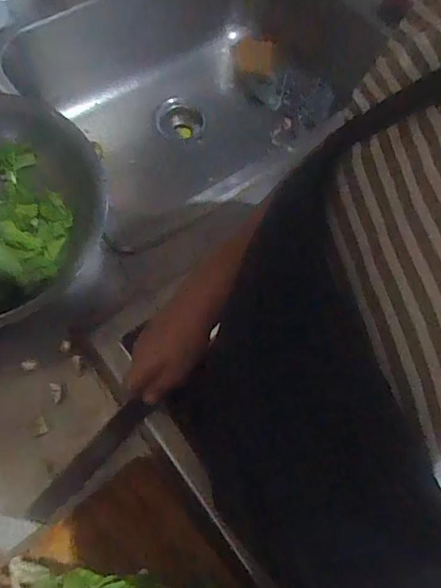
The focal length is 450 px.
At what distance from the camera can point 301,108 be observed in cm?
98.8

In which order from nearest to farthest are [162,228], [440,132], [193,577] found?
1. [440,132]
2. [193,577]
3. [162,228]

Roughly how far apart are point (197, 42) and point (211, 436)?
892 millimetres

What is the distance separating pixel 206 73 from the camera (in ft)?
3.302

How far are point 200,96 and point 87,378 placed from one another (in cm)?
72.3

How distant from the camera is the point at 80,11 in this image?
0.790 metres

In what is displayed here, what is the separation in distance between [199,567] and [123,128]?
0.796 meters

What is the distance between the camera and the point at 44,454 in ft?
1.620

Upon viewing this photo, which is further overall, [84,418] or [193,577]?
[84,418]

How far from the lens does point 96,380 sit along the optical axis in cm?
52.5

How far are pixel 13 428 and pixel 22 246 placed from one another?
0.219 m

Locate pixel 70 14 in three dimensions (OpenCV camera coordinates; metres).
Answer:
(-0.260, -0.479, 0.778)

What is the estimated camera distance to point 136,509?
0.448 m

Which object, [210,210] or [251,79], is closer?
[210,210]

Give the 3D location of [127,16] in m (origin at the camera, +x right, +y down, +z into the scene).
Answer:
(-0.180, -0.525, 0.867)

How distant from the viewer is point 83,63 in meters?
0.877

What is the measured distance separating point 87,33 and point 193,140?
27.8 cm

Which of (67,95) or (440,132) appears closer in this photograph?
(440,132)

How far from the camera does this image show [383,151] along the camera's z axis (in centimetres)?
22.3

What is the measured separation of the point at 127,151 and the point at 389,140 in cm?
76.2

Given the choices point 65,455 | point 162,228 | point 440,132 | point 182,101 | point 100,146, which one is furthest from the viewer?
point 182,101

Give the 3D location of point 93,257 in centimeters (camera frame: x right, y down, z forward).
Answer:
(-16.6, -4.7, 58.1)

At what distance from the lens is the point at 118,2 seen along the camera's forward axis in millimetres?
837
